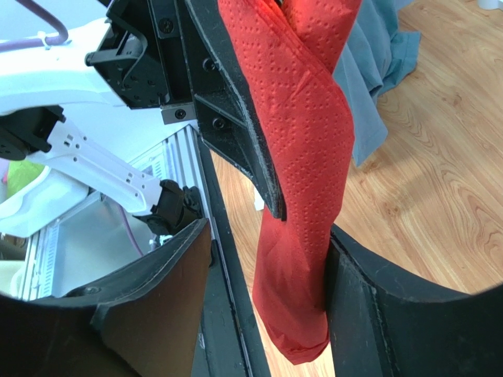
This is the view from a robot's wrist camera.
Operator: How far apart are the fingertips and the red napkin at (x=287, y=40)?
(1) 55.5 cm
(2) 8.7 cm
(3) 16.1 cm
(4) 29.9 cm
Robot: (2) 8.7 cm
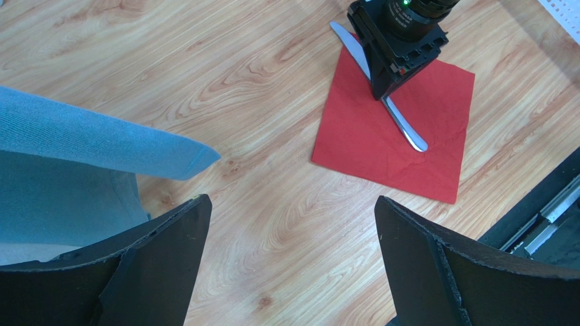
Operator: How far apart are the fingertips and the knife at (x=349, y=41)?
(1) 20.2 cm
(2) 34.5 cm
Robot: (2) 34.5 cm
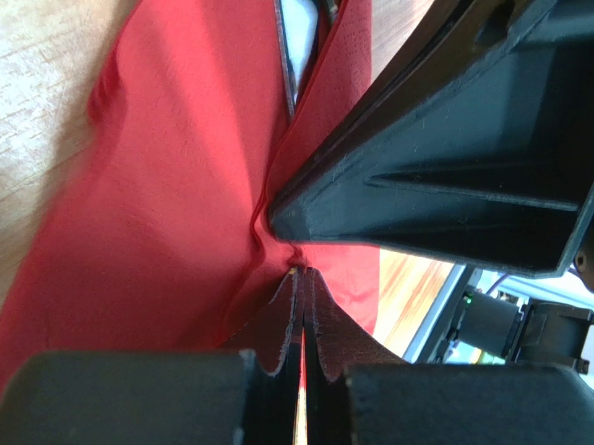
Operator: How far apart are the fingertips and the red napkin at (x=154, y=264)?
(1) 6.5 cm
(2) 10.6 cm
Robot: (1) 6.5 cm
